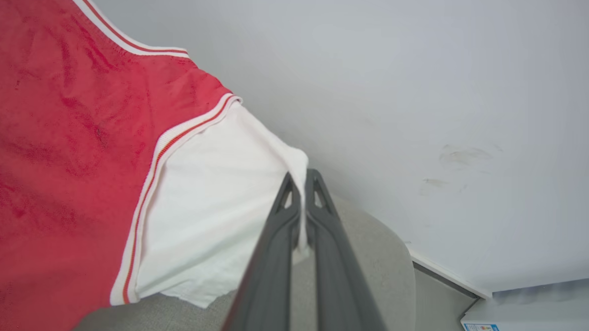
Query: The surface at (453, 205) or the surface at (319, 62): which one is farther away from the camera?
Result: the surface at (453, 205)
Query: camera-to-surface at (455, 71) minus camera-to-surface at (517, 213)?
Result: -14.4 centimeters
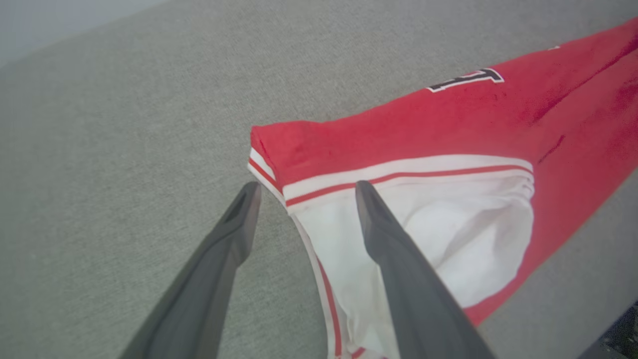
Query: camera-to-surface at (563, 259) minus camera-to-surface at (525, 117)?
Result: -2.8 centimeters
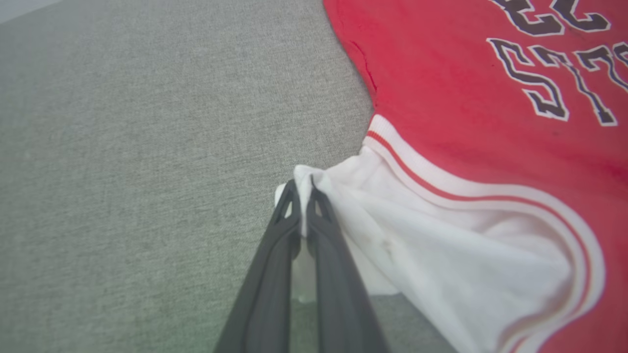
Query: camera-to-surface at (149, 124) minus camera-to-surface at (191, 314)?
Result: 4.2 centimeters
